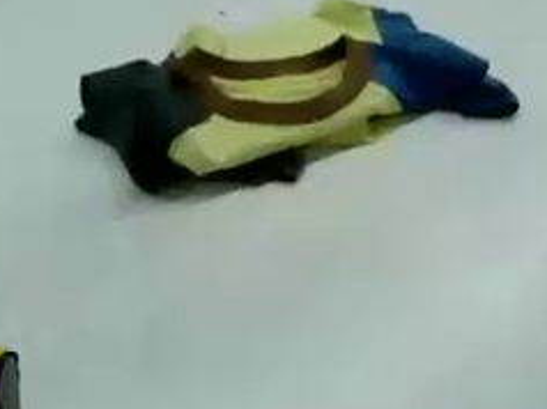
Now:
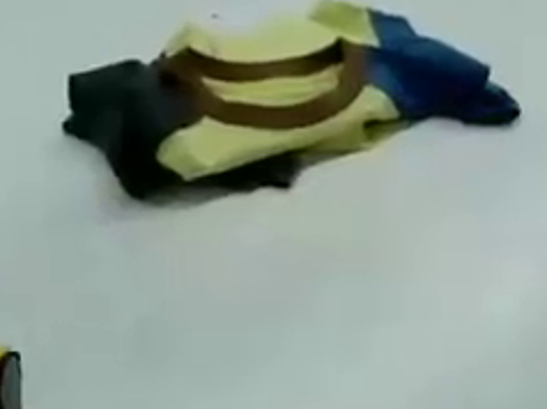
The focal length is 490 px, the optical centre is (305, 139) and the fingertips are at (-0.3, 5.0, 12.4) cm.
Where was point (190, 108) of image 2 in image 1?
[200, 106]
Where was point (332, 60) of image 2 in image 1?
[335, 57]
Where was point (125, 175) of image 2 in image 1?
[137, 172]
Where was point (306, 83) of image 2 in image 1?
[311, 80]
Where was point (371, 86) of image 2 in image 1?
[374, 81]
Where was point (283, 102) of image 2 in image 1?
[289, 99]
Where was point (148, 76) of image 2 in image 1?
[158, 76]
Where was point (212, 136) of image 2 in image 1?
[221, 133]
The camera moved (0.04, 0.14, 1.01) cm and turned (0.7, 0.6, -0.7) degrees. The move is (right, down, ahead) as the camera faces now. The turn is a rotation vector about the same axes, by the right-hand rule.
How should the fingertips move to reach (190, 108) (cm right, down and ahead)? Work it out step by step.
In image 1: (200, 106)
Lens distortion: small
Corrected for the turn = (200, 106) rotated by (-0.7, -0.6, 0.7) degrees = (195, 111)
Parallax in x = 195 - 190 = 5 px, too small to triangulate
Estimated depth: about 30.4 cm
Right of the camera: about -7.3 cm
Down from the camera: about -2.0 cm
Offset = (right, down, depth) - fingertips = (-7.3, -2.0, 30.4) - (-0.3, 5.0, 12.4) = (-7.0, -7.0, 18.0) cm
Would the fingertips close on that exact spot? no
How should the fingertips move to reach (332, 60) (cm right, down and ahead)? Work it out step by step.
In image 1: (335, 57)
Lens distortion: small
Corrected for the turn = (335, 57) rotated by (-0.7, -0.6, 0.7) degrees = (331, 64)
Parallax in y = 64 - 60 = 4 px, too small to triangulate
Estimated depth: about 36.2 cm
Right of the camera = (x - centre x) * depth / focal length = (332 - 305) * 36.2 / 490 = 2.0 cm
Down from the camera = (y - centre y) * depth / focal length = (60 - 139) * 36.2 / 490 = -5.8 cm
Offset = (right, down, depth) - fingertips = (2.0, -5.8, 36.2) - (-0.3, 5.0, 12.4) = (2.3, -10.8, 23.8) cm
Would the fingertips close on that exact spot? no
